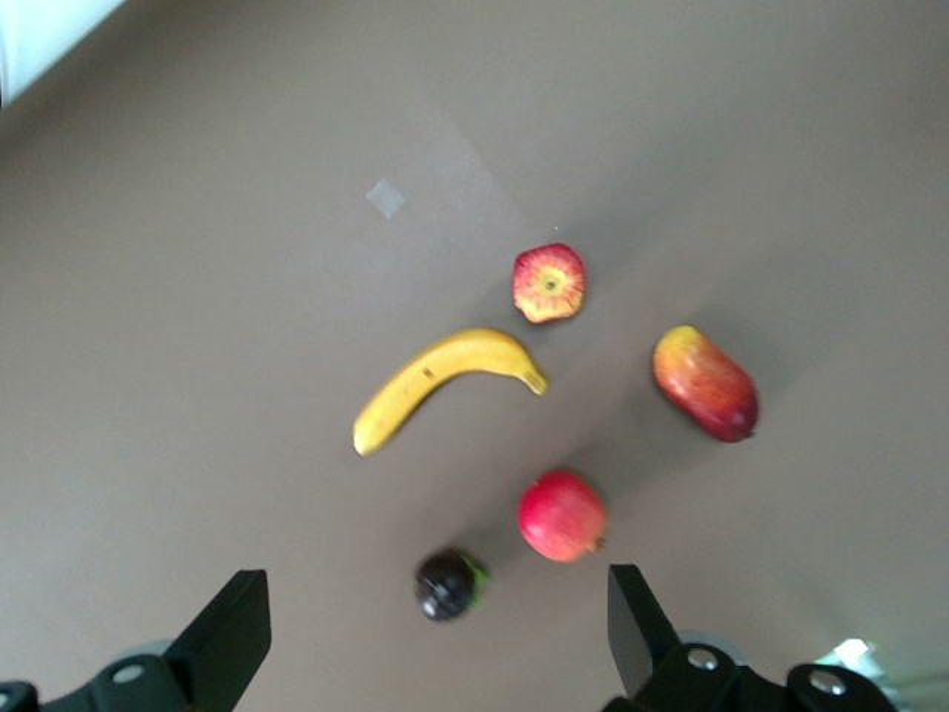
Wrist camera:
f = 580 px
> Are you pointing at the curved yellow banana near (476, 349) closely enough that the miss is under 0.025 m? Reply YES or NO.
NO
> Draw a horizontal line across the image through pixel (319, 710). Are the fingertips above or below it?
In the image, the fingertips are above pixel (319, 710).
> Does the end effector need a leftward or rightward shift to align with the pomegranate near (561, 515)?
Confirmed: right.
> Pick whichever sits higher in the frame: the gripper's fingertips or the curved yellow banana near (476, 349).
The curved yellow banana near (476, 349) is higher in the frame.
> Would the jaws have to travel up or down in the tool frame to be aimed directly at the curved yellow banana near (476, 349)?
For pointing at the curved yellow banana near (476, 349), the required vertical shift in the tool frame is up.
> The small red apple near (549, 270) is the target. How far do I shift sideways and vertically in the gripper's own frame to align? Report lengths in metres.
The sideways and vertical offset from the gripper's axis to the small red apple near (549, 270) is 0.069 m right and 0.111 m up.
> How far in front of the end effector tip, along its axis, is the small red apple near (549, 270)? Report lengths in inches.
13.0 in from the fingertips.
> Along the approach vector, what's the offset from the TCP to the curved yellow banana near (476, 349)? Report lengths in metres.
The curved yellow banana near (476, 349) is 0.366 m ahead.
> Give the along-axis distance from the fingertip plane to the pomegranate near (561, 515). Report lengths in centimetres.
Around 33.2 cm forward.
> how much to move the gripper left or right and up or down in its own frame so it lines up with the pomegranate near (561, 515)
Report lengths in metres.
In the gripper's own frame, pointing the fingers straight at the pomegranate near (561, 515) calls for a shift of 0.082 m right and 0.101 m down.
